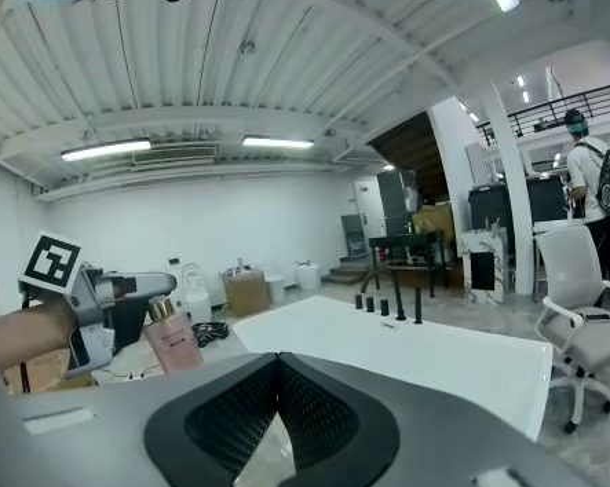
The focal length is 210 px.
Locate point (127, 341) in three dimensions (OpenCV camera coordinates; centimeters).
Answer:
(-23.7, 13.3, 20.4)

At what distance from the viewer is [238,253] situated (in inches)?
146.80

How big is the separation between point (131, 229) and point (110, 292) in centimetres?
374.9

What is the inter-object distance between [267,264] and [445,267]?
3021mm

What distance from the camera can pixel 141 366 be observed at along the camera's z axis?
5.185 ft

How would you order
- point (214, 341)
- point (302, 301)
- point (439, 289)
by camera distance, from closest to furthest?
1. point (302, 301)
2. point (214, 341)
3. point (439, 289)

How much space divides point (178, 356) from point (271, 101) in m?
2.950

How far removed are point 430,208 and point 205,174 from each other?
381.2 centimetres

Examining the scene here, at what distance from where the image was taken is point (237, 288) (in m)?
2.984

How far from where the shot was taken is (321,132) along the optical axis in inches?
114.93

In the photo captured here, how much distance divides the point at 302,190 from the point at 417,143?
253.7 cm

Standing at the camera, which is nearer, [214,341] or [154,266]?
[214,341]

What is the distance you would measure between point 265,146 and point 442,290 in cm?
373.9

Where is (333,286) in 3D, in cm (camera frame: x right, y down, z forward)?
(55.5, 81.8, 389.0)

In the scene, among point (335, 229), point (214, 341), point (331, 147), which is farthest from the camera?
point (335, 229)

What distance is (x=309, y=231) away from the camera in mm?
4528

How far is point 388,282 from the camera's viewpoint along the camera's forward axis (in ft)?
11.473

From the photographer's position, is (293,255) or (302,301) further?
(293,255)

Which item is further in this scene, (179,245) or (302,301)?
(179,245)

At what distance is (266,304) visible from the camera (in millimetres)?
3165

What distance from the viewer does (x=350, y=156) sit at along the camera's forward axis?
436.6 cm

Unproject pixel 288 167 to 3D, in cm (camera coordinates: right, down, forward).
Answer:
(-31.0, -151.6, 398.7)

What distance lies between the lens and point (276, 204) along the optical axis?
13.751 ft
